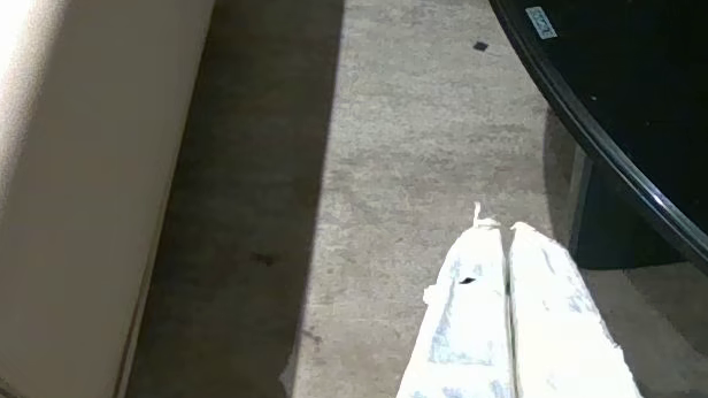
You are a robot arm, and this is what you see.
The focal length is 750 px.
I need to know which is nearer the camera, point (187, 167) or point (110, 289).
Point (110, 289).
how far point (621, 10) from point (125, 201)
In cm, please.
Roughly 37.7 centimeters.
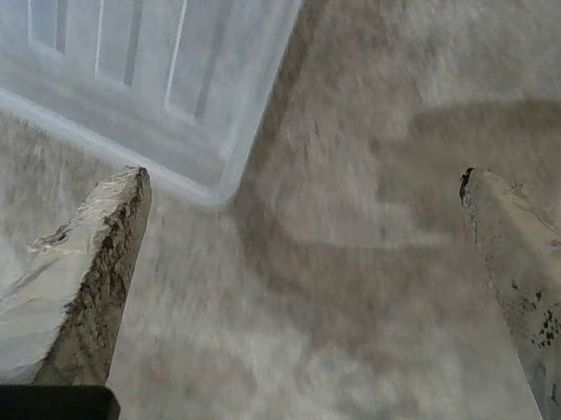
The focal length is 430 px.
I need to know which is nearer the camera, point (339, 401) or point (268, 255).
Point (268, 255).
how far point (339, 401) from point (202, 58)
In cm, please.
Roughly 18.0 centimeters.
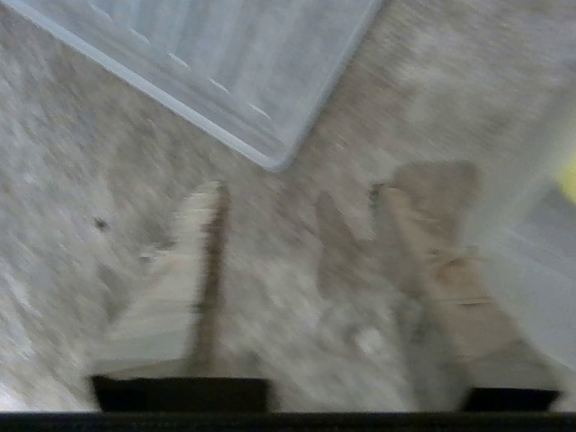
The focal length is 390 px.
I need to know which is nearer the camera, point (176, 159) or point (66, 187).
Point (176, 159).
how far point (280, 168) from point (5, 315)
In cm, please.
Roughly 48.8 centimeters.
